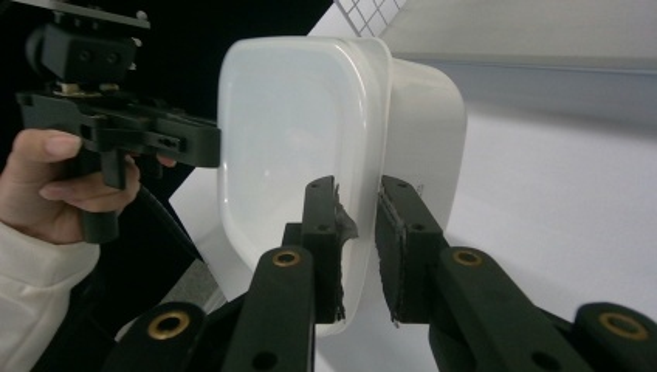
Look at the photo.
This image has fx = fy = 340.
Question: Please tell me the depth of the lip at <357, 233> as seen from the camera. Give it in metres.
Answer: 0.097 m

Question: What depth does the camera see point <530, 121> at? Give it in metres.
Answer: 0.242 m

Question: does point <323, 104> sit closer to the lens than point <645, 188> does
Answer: yes

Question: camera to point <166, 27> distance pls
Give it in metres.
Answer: 1.038 m

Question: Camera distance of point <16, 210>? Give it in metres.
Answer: 0.229 m

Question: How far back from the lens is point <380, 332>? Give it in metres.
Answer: 0.225 m

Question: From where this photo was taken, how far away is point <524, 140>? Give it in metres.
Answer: 0.238 m

